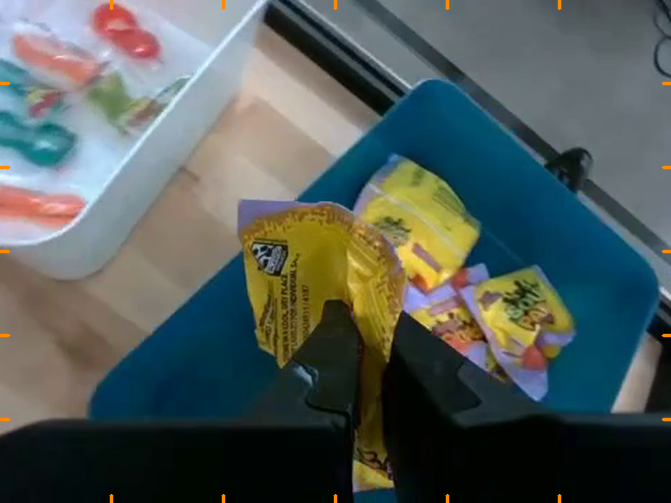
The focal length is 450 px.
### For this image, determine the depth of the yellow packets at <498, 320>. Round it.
28 centimeters

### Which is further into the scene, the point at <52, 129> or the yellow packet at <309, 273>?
the point at <52, 129>

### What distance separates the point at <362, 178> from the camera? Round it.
30 centimeters

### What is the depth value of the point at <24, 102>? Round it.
24 centimeters

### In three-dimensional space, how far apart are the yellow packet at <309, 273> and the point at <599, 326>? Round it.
24 centimeters

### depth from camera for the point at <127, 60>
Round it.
27 centimeters

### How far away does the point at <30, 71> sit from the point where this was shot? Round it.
24 centimeters

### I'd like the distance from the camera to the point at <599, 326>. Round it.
28 centimeters

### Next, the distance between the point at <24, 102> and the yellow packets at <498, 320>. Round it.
30 centimeters

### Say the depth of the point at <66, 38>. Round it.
26 centimeters

